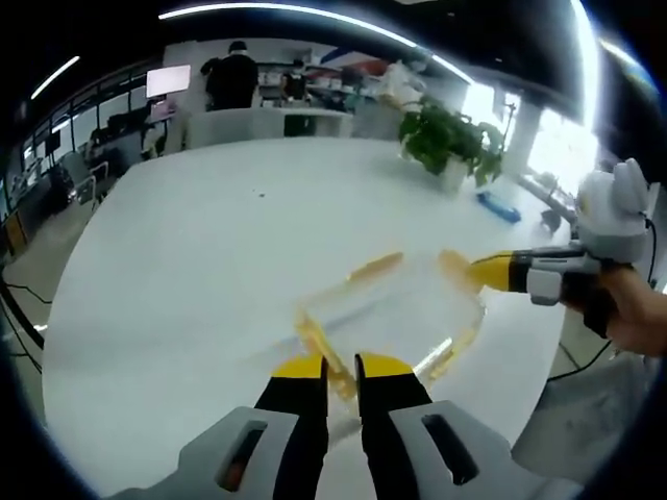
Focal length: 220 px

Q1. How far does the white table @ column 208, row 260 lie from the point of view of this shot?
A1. Estimated at 284 millimetres.

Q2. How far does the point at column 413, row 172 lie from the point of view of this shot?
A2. About 746 millimetres.

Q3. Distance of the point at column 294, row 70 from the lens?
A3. Depth: 2631 millimetres.

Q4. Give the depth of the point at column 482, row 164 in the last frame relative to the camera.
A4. Roughly 581 millimetres.

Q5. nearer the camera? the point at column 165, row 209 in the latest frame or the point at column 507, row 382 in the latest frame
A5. I'd say the point at column 507, row 382 in the latest frame.

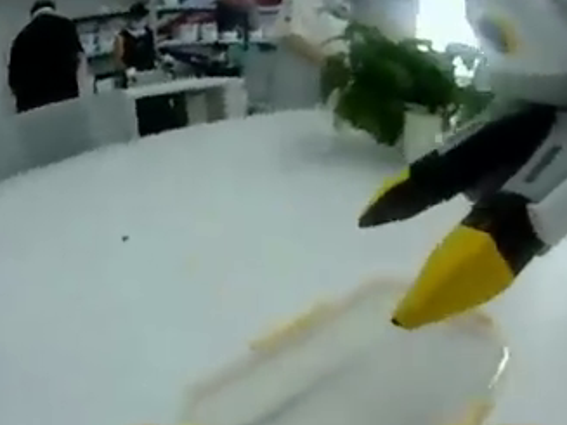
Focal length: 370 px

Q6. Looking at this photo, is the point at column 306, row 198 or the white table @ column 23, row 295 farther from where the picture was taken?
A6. The point at column 306, row 198 is the farther one.

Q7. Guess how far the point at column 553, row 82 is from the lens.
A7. I'd estimate 126 millimetres.

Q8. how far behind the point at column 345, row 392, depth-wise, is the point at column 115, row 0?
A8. 3036 millimetres, approximately.

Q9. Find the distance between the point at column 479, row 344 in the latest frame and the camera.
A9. It's roughly 271 millimetres from the lens.

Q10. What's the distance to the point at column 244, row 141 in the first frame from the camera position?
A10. Roughly 835 millimetres from the viewpoint.

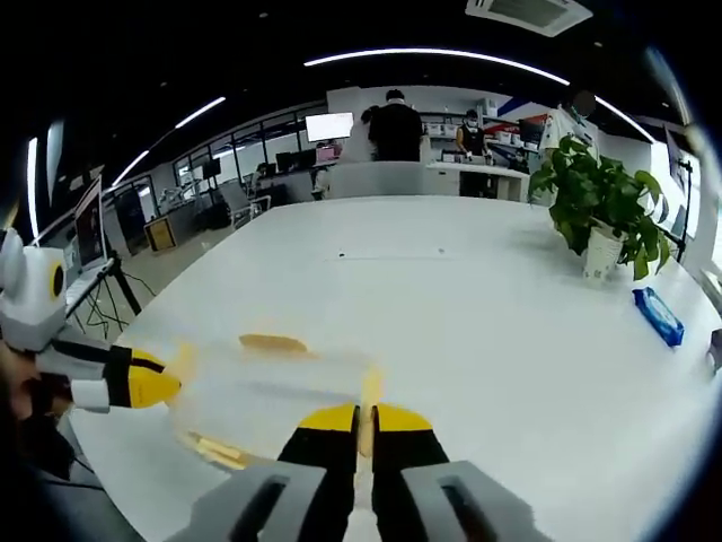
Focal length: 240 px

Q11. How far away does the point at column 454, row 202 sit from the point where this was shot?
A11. 858 millimetres, roughly.

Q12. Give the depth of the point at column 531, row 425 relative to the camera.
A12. Roughly 161 millimetres.

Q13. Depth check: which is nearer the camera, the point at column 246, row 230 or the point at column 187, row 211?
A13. The point at column 246, row 230.

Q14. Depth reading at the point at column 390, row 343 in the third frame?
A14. The point at column 390, row 343 in the third frame sits about 283 millimetres away.

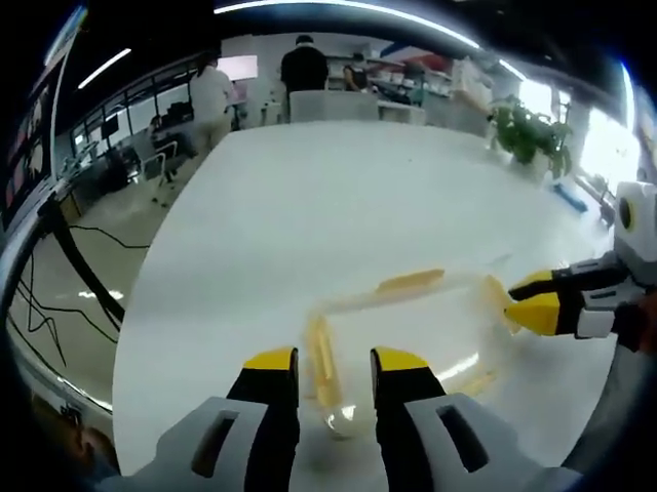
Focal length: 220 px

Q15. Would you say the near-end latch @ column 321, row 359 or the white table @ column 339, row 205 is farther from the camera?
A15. Farther: the white table

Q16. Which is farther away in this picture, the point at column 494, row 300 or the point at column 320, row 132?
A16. The more distant is the point at column 320, row 132.

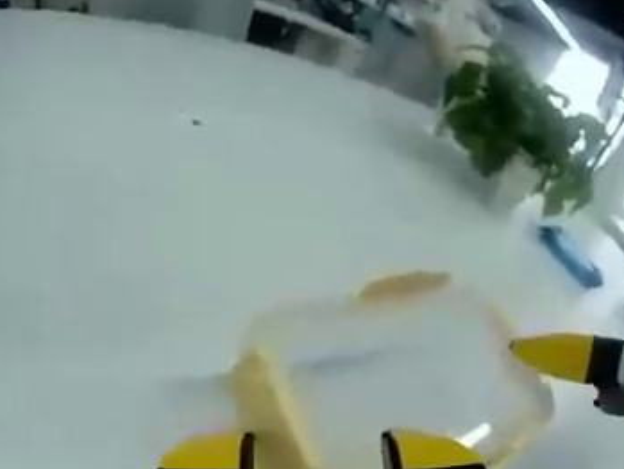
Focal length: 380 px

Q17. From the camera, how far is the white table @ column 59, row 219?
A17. I'd estimate 235 millimetres.

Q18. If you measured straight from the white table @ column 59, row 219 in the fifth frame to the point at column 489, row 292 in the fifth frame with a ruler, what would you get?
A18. I get 435 millimetres.

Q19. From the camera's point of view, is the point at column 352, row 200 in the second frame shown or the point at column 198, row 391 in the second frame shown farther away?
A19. The point at column 352, row 200 in the second frame shown.

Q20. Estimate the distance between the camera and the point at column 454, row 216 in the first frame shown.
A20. It's 510 millimetres away.

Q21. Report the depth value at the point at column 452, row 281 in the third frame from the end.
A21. It's roughly 385 millimetres from the lens.

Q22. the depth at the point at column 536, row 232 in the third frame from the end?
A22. Looks like 570 millimetres.

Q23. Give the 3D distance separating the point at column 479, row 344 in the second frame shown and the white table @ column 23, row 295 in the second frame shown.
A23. Best guess: 488 millimetres.

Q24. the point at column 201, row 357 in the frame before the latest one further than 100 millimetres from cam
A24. yes

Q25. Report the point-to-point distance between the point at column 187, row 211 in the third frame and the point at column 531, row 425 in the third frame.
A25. 5103 millimetres or so.

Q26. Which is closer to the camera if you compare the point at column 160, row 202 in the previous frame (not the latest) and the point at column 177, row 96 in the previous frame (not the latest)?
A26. Closer: the point at column 160, row 202 in the previous frame (not the latest)

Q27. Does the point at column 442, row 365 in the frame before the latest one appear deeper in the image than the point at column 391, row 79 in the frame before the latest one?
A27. no

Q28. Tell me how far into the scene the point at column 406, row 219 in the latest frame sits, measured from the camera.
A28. The point at column 406, row 219 in the latest frame sits about 462 millimetres away.

